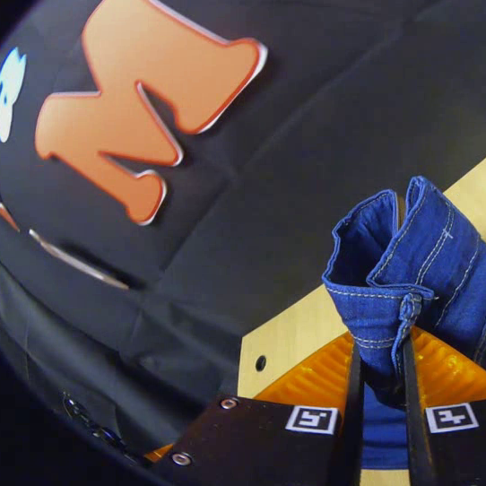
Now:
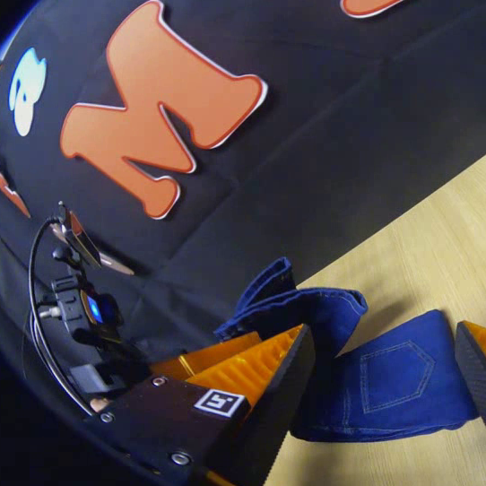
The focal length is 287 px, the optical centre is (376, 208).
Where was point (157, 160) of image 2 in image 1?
[137, 153]
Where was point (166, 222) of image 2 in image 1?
[154, 227]
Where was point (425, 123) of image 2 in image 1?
[453, 94]
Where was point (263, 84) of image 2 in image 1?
[260, 49]
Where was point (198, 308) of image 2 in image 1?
[202, 322]
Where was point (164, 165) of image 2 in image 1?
[146, 158]
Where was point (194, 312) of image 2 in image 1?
[199, 326]
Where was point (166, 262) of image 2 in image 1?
[161, 273]
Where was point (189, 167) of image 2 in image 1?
[175, 157]
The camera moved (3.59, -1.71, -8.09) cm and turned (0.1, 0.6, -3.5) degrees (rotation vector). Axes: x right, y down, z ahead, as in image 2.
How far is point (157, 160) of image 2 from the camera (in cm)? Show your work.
Same point in image 1: (137, 153)
Lens distortion: too large to triangulate
Depth: about 36.2 cm
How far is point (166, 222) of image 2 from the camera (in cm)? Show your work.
Same point in image 1: (154, 227)
Lens distortion: too large to triangulate
Depth: about 44.3 cm
